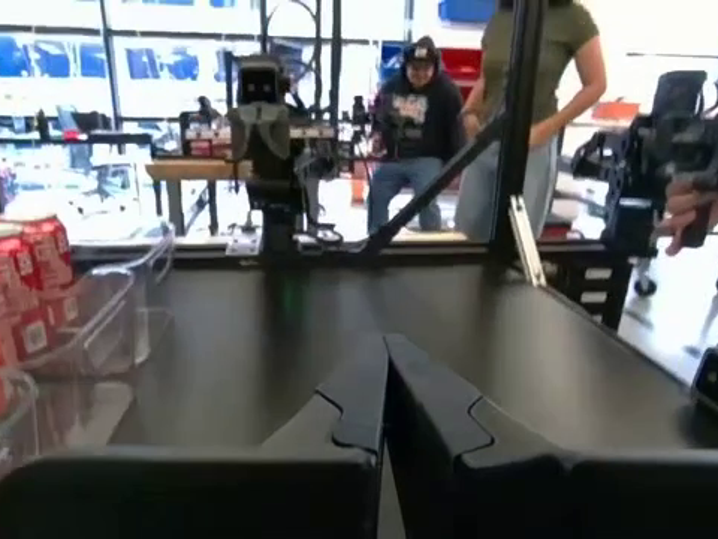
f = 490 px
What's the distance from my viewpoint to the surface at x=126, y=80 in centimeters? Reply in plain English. Maybe 294.5 centimetres.
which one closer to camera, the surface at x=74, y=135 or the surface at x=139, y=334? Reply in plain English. The surface at x=139, y=334 is closer.
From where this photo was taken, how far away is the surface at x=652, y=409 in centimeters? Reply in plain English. It's about 37.8 centimetres away.
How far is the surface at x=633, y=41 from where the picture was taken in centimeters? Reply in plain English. About 299.6 centimetres from the camera.
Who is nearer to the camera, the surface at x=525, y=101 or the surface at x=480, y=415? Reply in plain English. The surface at x=480, y=415 is closer to the camera.
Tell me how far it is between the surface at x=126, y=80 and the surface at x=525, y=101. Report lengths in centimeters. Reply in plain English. I get 295.0 centimetres.
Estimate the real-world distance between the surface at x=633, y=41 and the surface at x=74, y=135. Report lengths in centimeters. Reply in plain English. Looks like 340.9 centimetres.
